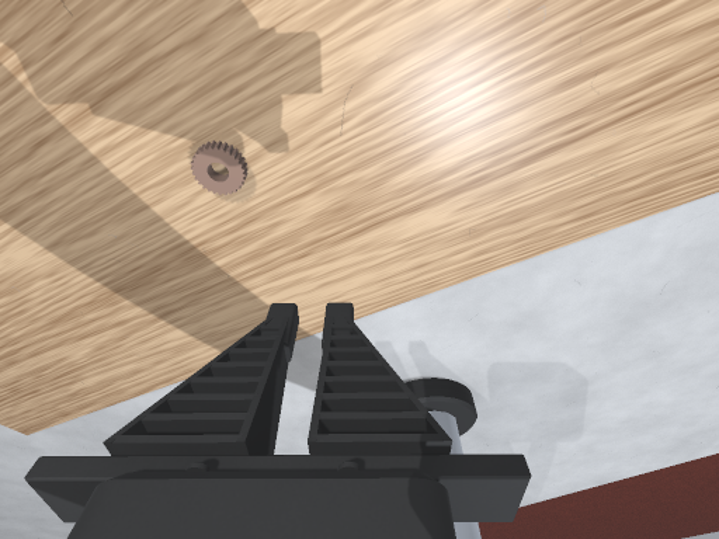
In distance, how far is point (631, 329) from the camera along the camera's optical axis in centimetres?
31.5

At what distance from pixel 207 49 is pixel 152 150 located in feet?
0.204

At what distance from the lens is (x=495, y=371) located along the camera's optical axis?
0.351 m

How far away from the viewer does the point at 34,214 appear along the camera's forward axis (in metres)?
0.228

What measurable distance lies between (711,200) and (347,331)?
246mm

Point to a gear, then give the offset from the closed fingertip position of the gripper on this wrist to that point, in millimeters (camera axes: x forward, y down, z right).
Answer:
[225, 159], offset (46, -74, -50)

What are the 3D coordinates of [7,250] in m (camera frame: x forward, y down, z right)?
(0.246, -0.012, -0.222)

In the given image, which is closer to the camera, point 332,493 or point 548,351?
point 332,493

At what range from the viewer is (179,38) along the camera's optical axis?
0.558 ft

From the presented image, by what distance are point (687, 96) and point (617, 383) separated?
0.277 metres

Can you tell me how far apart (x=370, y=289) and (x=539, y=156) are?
0.135 meters

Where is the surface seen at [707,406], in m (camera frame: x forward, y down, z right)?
(0.403, 0.142, 0.360)

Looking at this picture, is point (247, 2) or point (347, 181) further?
point (347, 181)

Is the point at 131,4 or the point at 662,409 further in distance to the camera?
the point at 662,409

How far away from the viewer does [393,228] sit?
0.789 ft

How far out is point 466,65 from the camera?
0.180m

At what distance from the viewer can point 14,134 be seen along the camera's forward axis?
196 millimetres

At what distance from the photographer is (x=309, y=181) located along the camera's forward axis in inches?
8.59
